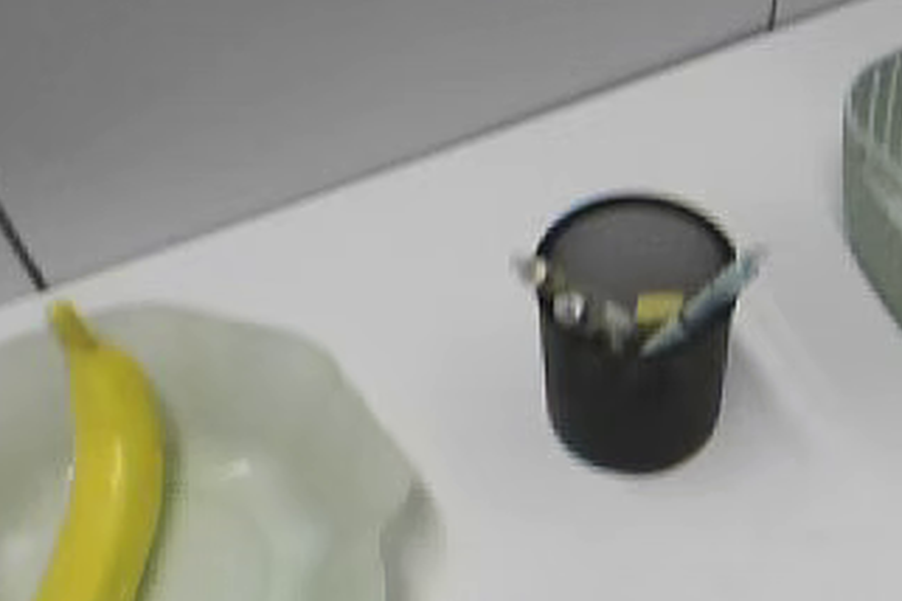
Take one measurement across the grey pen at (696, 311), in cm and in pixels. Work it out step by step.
Physical size ≈ 5.7 cm
Edges: (648, 355), (763, 252)
Size in pixels = √((763 - 648)² + (355 - 252)²) = 154 px
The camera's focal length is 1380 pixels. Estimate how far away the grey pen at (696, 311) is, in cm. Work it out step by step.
Distance from the camera = focal length · physical size / size in pixels = 1380 · 5.7 / 154 = 51.1 cm
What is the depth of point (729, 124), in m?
0.696
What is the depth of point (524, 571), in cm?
57.8
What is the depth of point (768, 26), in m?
0.739
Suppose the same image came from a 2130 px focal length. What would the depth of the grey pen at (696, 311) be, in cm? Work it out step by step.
Distance from the camera = focal length · physical size / size in pixels = 2130 · 5.7 / 154 = 78.8 cm
